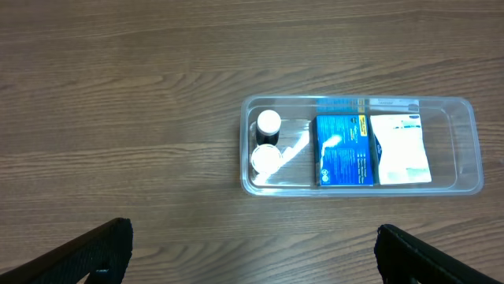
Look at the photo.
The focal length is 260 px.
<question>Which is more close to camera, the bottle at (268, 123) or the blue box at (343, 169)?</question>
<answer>The bottle.</answer>
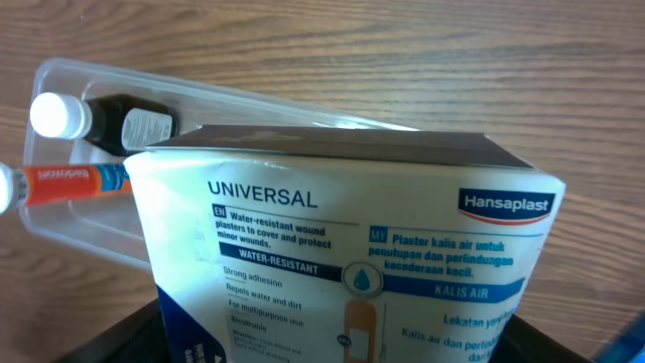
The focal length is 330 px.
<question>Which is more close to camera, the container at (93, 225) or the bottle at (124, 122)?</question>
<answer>The bottle.</answer>
